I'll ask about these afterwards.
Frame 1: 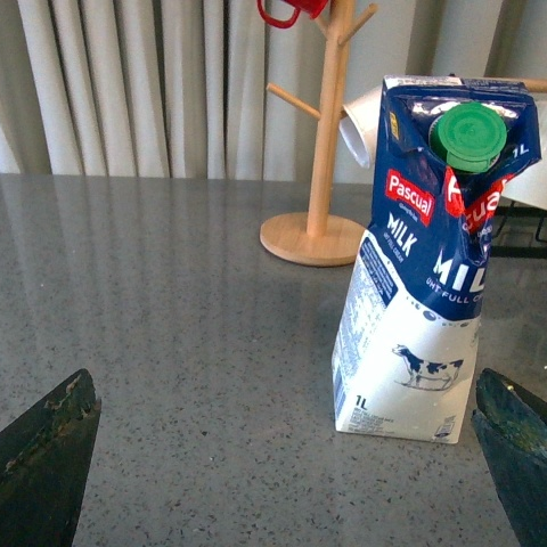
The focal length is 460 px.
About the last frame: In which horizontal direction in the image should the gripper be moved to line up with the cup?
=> right
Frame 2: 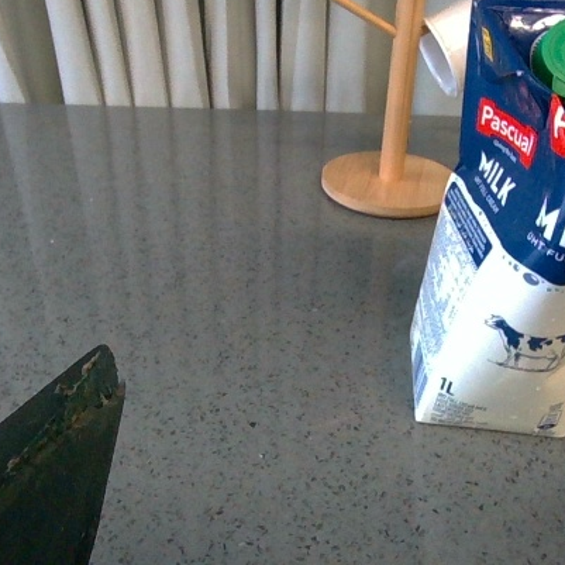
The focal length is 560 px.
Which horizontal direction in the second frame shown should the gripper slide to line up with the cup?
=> right
